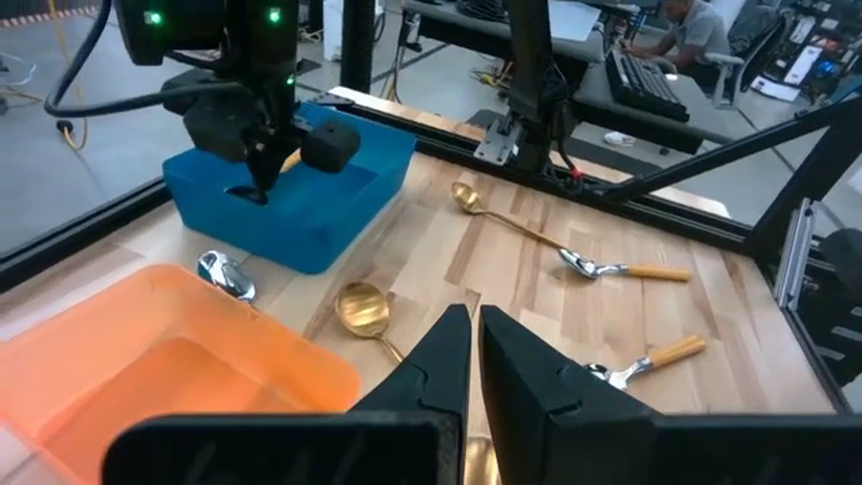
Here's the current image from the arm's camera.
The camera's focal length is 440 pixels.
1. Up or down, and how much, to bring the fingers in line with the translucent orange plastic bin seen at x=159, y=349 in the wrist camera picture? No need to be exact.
134 mm down.
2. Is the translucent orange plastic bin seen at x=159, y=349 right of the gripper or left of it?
Left.
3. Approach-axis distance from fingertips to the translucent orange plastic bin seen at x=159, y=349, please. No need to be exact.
Approx. 190 mm.
